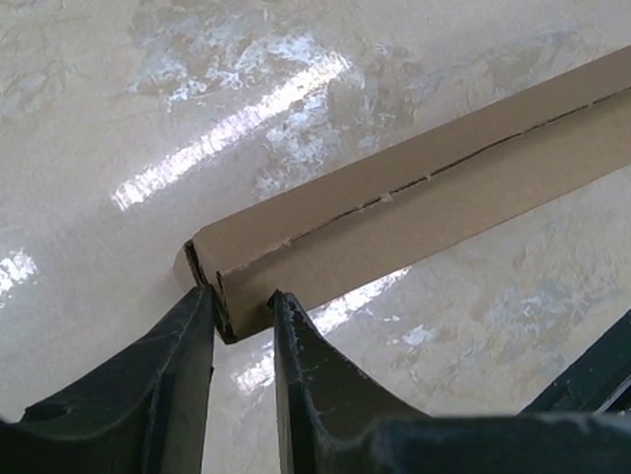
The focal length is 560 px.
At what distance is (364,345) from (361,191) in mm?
151

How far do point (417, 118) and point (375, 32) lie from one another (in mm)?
55

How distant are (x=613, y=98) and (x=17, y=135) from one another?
254 mm

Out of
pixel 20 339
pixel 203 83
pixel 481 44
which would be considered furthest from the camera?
pixel 481 44

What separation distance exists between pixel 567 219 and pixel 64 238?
28.6 centimetres

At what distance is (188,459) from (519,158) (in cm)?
13.1

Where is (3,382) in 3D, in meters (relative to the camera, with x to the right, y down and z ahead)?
(-0.147, 0.068, 0.252)

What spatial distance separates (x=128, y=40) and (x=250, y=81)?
67 millimetres

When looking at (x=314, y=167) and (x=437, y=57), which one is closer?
(x=314, y=167)

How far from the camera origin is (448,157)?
177 millimetres

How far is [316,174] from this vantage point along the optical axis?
30.0 cm

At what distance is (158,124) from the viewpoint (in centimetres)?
27.8

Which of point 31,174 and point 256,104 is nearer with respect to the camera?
point 31,174

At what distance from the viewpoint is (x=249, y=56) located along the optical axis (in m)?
0.29

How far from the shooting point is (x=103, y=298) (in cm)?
26.6

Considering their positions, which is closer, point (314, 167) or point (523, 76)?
point (314, 167)

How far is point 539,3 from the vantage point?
34.6cm

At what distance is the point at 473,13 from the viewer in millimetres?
333

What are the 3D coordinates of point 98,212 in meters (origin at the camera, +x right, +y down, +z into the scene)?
(-0.108, -0.012, 0.267)

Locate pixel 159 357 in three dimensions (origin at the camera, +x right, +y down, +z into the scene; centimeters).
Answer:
(-2.7, 2.1, 9.4)

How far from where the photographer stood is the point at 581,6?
1.166 ft

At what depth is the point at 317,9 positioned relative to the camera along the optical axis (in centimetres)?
30.5

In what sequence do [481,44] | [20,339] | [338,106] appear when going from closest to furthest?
[20,339], [338,106], [481,44]
